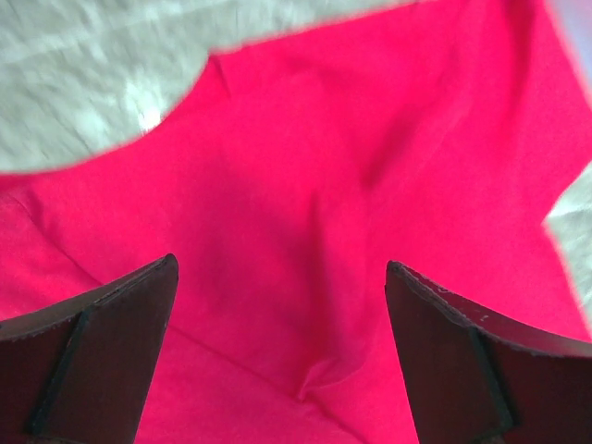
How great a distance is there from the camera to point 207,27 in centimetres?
21.8

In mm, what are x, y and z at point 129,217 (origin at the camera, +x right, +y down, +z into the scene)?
(-99, -4, 216)

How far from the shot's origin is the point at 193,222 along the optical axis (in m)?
0.225

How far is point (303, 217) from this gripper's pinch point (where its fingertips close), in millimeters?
96

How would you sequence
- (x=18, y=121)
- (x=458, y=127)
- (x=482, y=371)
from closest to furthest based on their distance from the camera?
(x=482, y=371) → (x=18, y=121) → (x=458, y=127)

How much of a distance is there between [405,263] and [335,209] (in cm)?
7.0

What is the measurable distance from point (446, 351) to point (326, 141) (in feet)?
0.578

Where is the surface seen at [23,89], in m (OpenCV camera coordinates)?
(-0.149, -0.074, 0.197)

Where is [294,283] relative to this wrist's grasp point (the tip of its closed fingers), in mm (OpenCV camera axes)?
(6, 22, 96)

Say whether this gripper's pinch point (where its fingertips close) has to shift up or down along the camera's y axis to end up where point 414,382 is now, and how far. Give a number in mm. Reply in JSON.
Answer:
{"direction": "down", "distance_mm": 32}

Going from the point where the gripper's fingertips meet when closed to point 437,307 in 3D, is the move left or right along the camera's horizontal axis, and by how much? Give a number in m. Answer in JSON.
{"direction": "right", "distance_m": 0.043}

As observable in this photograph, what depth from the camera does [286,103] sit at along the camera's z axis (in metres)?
0.232

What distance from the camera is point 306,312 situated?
249 millimetres

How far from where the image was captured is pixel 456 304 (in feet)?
0.315

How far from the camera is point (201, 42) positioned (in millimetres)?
218

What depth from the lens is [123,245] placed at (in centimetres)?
21.6

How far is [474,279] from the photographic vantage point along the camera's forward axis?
28.4 centimetres

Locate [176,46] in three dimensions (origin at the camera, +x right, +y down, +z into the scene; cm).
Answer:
(-7.1, -10.6, 21.5)

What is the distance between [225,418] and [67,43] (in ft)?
0.818

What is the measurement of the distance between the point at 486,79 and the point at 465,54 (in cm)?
3.0

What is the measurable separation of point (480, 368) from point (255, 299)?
0.180 metres

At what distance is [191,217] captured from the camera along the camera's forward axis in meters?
0.224

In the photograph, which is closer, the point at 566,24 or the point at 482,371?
the point at 482,371

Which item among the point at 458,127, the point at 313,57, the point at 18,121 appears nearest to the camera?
the point at 18,121

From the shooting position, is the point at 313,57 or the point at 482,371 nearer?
the point at 482,371

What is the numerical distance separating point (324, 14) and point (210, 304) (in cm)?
20.3

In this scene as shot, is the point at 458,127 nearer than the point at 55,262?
No
